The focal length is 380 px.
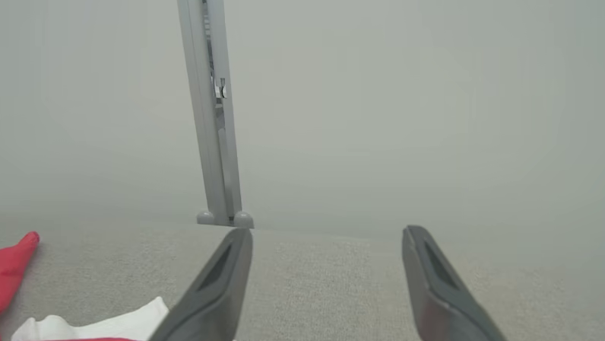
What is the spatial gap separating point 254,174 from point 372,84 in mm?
277

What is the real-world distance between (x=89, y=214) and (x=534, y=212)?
0.874 metres

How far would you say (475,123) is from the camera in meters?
0.596

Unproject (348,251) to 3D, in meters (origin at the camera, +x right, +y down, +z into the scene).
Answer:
(0.049, 0.088, 0.407)

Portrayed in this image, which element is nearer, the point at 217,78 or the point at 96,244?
the point at 96,244

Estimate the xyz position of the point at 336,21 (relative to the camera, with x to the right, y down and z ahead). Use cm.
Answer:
(5.1, -22.9, 58.4)

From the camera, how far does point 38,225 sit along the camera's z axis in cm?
45.8

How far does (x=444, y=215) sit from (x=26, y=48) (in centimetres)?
81.1

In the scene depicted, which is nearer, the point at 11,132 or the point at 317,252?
the point at 317,252

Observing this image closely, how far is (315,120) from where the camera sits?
65.4 cm

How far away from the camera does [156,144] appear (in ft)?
2.380

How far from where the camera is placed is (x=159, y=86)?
2.224ft

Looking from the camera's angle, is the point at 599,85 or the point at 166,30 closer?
the point at 599,85

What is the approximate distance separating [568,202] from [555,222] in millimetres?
42

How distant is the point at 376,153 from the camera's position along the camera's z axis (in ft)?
2.145

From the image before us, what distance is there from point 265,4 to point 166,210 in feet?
1.472

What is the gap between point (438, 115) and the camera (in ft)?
1.982

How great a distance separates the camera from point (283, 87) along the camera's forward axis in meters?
0.644

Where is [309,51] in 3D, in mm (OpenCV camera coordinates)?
(10, -190, 610)

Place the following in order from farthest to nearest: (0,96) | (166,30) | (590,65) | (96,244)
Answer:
(0,96) → (166,30) → (590,65) → (96,244)

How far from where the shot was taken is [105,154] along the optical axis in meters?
0.755

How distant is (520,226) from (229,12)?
0.610 m

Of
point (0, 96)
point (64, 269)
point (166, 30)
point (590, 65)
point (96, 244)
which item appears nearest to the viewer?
point (64, 269)
